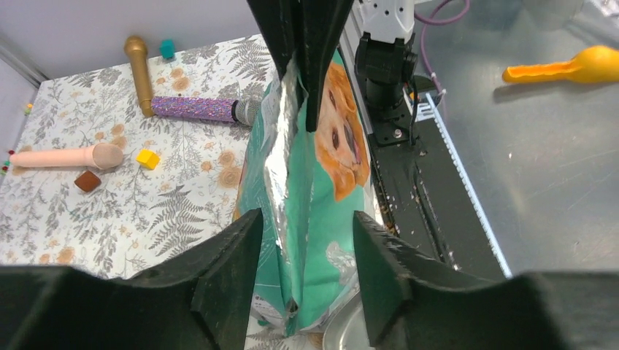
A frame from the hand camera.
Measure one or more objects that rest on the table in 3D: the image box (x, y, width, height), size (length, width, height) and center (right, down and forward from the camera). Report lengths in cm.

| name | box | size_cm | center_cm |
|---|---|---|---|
| yellow cube | [136, 149, 24, 21] | [2.9, 2.8, 2.5] | [-29.6, -2.7, 57.7] |
| purple glitter microphone | [151, 96, 110, 29] | [23.3, 4.1, 4.3] | [-20.0, -12.0, 60.2] |

